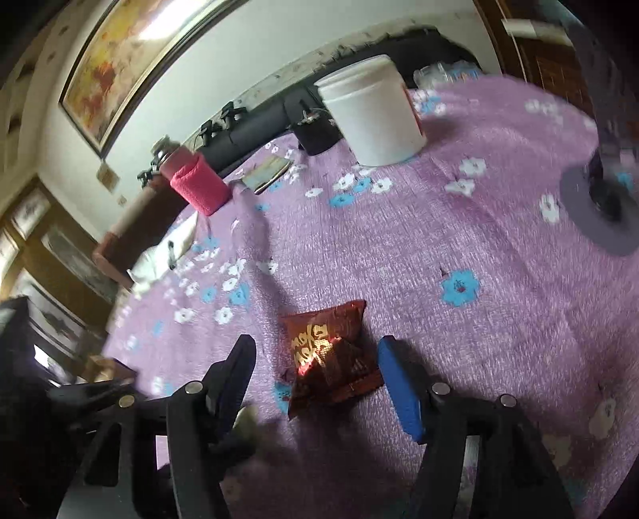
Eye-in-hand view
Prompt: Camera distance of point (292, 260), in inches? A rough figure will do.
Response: about 8 in

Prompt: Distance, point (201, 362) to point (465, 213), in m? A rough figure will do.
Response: about 0.24 m

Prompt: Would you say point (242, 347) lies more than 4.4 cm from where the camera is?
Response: yep

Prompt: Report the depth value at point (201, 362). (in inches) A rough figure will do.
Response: about 7 in

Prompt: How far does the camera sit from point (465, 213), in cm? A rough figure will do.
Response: about 14 cm

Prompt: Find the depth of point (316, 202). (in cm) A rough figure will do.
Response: about 24 cm

